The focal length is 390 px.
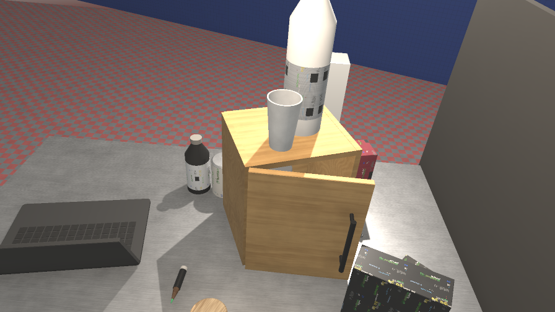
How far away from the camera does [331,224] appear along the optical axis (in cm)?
77.9

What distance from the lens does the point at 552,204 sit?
2.149 feet

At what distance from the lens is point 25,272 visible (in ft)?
2.74

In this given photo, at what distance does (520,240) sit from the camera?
0.73m

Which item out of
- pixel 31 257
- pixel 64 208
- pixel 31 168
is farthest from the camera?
pixel 31 168

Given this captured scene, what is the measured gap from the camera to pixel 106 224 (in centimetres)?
94.7

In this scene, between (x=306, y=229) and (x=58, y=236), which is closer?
(x=306, y=229)

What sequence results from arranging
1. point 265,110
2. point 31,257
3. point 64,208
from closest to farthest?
point 31,257 → point 265,110 → point 64,208

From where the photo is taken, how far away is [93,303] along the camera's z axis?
0.79m

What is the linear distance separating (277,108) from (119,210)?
539mm

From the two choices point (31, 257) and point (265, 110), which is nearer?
point (31, 257)

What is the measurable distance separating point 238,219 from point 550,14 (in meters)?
0.72

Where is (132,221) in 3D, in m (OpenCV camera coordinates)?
(-0.360, 0.162, 0.963)

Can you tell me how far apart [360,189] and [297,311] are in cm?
29.9

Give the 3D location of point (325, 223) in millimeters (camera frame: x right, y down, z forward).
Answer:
(96, 136, 779)

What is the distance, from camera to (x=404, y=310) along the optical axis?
0.66 metres

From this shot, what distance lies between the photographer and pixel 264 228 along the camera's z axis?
31.46 inches

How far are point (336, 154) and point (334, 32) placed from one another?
235 millimetres

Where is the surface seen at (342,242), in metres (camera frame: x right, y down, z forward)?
(0.136, 0.181, 0.807)

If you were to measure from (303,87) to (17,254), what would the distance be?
2.001ft

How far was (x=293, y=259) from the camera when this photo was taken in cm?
84.9

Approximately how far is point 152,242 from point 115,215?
13.0cm

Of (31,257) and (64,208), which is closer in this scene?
(31,257)
